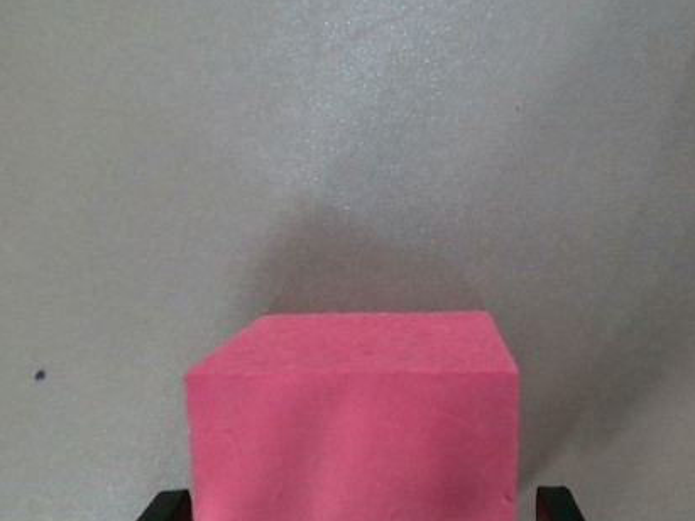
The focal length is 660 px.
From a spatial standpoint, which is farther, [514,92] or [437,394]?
[514,92]

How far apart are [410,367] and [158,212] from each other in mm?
91

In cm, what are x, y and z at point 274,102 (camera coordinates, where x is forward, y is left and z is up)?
(17.1, 1.8, 4.1)

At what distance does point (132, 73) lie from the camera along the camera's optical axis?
175 mm

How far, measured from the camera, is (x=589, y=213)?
16.4 cm

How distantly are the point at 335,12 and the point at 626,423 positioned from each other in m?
0.13

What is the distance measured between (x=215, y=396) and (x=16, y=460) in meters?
0.10

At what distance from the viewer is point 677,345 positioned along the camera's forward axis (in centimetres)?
16.4

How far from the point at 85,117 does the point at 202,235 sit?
0.04 m

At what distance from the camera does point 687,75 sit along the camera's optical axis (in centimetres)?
15.9

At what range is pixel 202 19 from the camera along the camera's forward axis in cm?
17.1

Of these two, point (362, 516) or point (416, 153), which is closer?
point (362, 516)

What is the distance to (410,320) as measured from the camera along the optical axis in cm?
16.1

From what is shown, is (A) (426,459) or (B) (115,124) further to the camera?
(B) (115,124)

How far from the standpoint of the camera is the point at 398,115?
16.8cm

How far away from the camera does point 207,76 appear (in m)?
0.17

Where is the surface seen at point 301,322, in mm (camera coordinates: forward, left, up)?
(163, 11, -15)

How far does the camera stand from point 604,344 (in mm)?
167

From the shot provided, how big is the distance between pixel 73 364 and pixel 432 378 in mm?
113

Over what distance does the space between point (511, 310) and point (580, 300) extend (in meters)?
0.02

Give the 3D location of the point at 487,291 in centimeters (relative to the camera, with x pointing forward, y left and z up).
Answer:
(16.9, -3.7, -0.8)
